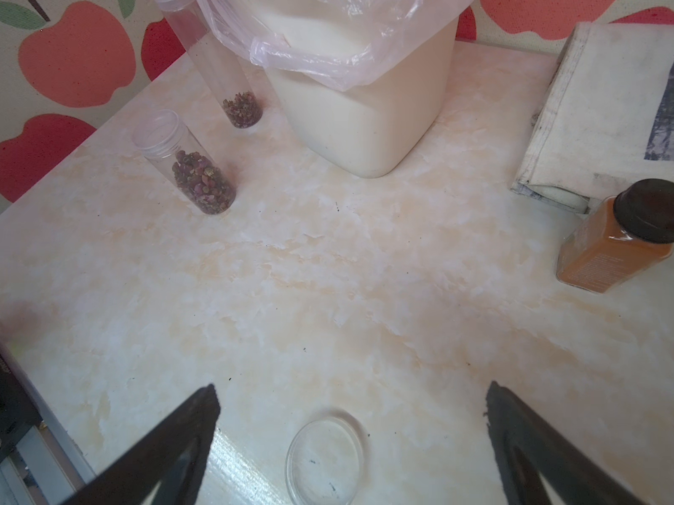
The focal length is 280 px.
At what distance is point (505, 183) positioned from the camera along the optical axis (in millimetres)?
328

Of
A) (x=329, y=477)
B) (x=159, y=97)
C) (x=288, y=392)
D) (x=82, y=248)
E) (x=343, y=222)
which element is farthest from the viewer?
(x=159, y=97)

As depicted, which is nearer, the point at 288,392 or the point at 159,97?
the point at 288,392

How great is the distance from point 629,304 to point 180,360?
45.2 cm

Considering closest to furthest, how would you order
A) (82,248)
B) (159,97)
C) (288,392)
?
(288,392) → (82,248) → (159,97)

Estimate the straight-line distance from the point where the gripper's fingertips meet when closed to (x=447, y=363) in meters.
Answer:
0.201

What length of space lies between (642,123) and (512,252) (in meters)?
0.168

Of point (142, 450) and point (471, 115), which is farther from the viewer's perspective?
point (471, 115)

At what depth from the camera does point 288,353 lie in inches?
11.81

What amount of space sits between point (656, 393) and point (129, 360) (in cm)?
50.8

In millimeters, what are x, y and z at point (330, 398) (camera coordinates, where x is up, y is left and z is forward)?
(-129, 5, 273)

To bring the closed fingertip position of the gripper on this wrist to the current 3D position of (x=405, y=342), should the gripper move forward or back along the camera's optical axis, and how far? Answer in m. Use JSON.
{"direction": "forward", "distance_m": 0.183}

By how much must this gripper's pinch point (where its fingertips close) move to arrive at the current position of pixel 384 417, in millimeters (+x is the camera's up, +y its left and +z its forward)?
(-91, -38, 161)

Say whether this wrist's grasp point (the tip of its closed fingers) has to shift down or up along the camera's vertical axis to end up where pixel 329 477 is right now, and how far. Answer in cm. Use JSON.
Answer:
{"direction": "down", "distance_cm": 13.1}

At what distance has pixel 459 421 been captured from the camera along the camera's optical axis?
9.57 inches

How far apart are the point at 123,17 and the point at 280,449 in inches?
30.05

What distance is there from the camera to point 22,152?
0.530 meters

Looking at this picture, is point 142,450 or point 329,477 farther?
point 329,477

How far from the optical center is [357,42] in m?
0.180

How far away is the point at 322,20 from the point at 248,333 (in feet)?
0.909

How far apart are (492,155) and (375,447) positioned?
1.098 ft

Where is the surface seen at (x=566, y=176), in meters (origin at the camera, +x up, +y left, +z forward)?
(0.070, -0.227, 0.267)

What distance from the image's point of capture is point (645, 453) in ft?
0.687

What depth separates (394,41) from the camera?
174mm

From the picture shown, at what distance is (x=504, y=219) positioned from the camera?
31.0 cm

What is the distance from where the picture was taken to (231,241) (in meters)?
0.376

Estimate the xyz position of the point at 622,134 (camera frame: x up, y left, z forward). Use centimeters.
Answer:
(10.9, -28.5, 26.4)
